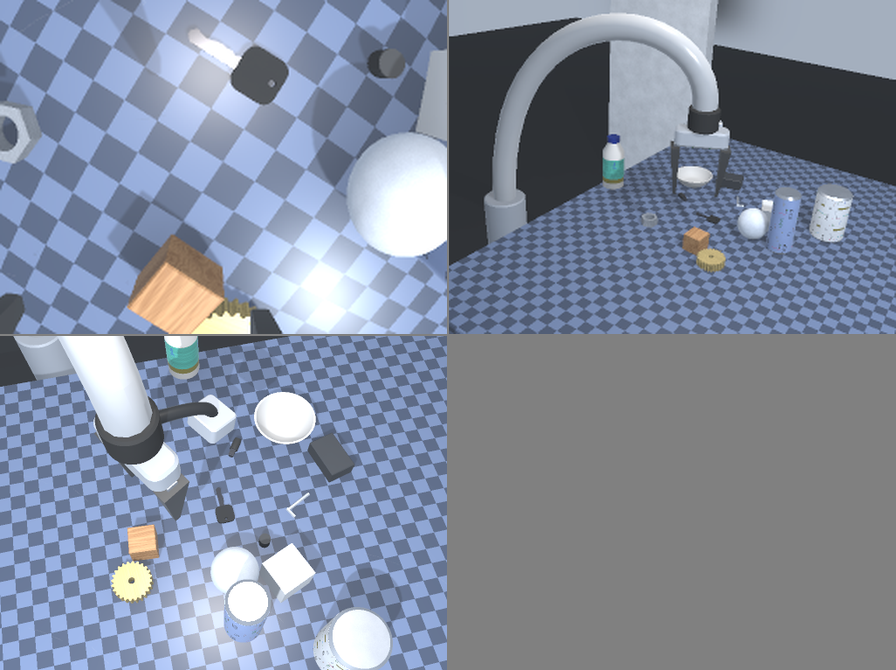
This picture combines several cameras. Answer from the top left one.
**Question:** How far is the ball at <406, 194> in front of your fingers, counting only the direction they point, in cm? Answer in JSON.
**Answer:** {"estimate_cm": 4.3}

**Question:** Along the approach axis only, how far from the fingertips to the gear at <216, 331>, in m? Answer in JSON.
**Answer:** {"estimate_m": 0.085}

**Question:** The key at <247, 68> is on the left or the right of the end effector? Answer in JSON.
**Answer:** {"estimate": "right"}

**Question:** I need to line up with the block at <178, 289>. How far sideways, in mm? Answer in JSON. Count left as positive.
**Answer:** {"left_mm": -11}

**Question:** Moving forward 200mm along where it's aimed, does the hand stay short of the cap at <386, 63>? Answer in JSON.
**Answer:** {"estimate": false}

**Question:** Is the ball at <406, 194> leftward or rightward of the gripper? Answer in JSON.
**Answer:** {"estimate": "right"}

